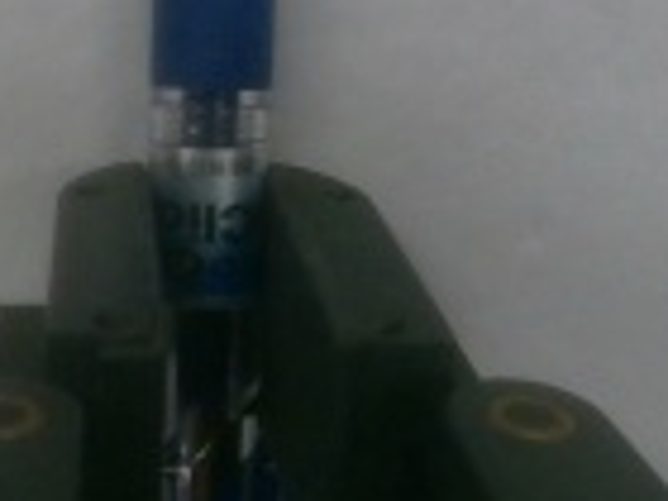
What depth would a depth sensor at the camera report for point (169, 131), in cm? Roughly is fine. 8 centimeters
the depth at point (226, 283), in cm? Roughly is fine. 9 centimeters
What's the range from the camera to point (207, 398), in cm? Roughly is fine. 9 centimeters
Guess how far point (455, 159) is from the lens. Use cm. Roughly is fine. 11 centimeters
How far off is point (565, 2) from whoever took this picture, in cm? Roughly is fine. 11 centimeters
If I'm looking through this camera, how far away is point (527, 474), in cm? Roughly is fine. 7 centimeters
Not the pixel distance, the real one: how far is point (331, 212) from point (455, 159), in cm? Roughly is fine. 3 centimeters
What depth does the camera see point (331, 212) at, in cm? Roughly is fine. 8 centimeters
